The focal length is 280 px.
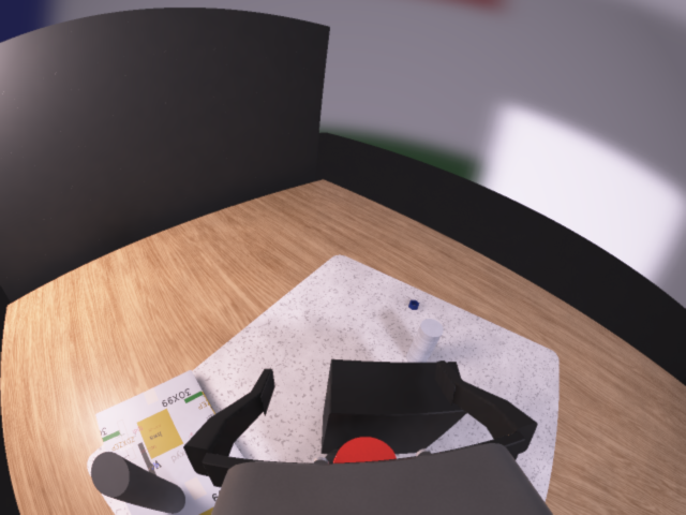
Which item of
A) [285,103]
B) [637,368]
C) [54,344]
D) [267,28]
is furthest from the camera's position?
[285,103]

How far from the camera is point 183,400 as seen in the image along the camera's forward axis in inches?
7.97

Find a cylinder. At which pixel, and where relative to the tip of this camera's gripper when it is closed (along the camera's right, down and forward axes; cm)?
[424,341], offset (7.2, 1.3, 10.5)

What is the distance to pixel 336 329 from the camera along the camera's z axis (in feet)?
1.031

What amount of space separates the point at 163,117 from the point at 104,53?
167 mm

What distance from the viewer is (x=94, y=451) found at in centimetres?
13.9

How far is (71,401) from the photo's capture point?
16.5 centimetres

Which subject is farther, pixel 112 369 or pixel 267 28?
pixel 267 28

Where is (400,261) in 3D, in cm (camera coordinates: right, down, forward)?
(9.2, 0.6, 44.3)

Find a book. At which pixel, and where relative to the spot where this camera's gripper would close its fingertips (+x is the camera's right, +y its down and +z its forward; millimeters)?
(162, 438), offset (-161, 84, 16)

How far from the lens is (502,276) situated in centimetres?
44.2

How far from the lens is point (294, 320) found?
1.045ft

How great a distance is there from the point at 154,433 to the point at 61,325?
0.235 meters

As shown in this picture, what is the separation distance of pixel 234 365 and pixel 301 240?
0.815 ft

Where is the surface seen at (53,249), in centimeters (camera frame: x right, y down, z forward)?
(-50.4, -1.4, 29.7)

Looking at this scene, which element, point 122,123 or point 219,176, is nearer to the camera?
point 122,123

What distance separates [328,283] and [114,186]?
0.408 metres

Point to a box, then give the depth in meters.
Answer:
(386, 405), 0.147 meters

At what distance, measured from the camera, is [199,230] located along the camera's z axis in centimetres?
45.3

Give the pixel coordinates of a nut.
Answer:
(412, 305)

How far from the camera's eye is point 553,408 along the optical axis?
23.1 centimetres
